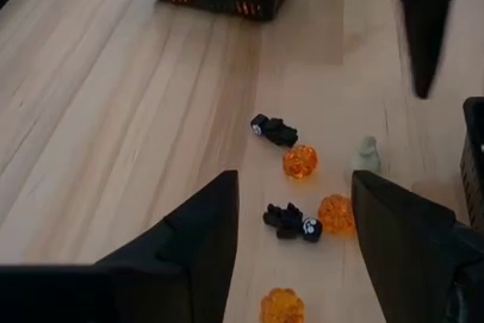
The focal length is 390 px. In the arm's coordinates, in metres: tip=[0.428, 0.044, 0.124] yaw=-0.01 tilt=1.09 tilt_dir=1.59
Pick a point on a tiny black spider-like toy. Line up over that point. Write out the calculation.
Tiny black spider-like toy: pixel (268, 126)
Where the gripper would land: (303, 315)
Gap right in the image ≈ -0.017 m
Gap up in the image ≈ 0.117 m
Image right, in the arm's axes = (cos(yaw), sin(yaw)) = (cos(-0.01), sin(-0.01)) = (1.000, -0.010)
Image up, in the arm's axes = (-sin(yaw), cos(yaw)) = (0.010, 1.000)
Move = gap right * image right + gap up * image up = -0.017 * (1.000, -0.010) + 0.117 * (0.010, 1.000) = (-0.016, 0.117) m
New position = tip + move = (0.428, 0.044) + (-0.016, 0.117) = (0.412, 0.161) m
Distance to move = sqrt((-0.016)^2 + 0.117^2) = 0.118 m
Lined up to begin with (within 0.02 m)? 0.118 >= 0.02, so no
